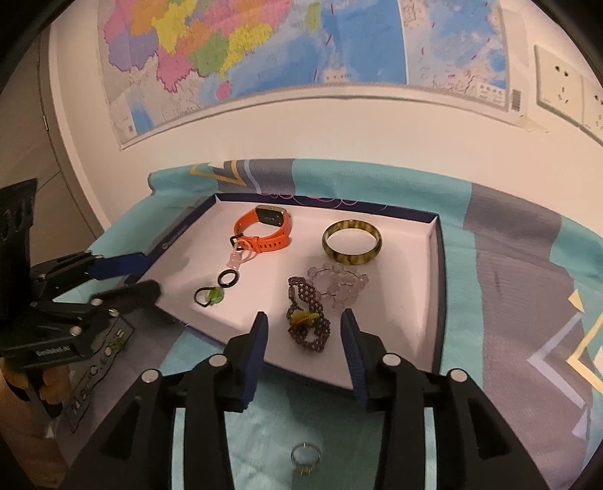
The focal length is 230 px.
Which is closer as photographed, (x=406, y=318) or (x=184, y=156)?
(x=406, y=318)

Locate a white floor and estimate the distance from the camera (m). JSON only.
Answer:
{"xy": [400, 302], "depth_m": 0.178}

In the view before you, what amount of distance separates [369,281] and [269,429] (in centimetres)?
14.5

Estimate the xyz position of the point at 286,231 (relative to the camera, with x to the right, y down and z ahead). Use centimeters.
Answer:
(-1.8, -3.1, 24.6)

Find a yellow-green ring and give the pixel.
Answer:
(303, 319)

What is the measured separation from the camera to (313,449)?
0.358ft

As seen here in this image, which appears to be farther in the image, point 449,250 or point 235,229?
point 235,229

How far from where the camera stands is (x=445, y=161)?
23.4cm

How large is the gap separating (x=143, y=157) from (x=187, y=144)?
0.728 ft

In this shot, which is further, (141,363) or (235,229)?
(235,229)

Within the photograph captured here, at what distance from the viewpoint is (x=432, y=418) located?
0.353 feet

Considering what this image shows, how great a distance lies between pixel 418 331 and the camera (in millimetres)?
157

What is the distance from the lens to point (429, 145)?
0.761 feet

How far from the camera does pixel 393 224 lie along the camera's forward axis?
23.5 centimetres

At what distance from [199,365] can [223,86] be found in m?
0.394

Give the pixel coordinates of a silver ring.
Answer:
(305, 458)

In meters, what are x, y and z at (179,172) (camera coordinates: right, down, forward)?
(-0.273, -0.194, 0.430)

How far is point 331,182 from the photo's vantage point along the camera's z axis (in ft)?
1.017

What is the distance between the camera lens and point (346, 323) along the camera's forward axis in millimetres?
107

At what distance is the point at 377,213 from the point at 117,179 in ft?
3.053

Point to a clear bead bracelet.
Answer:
(337, 283)
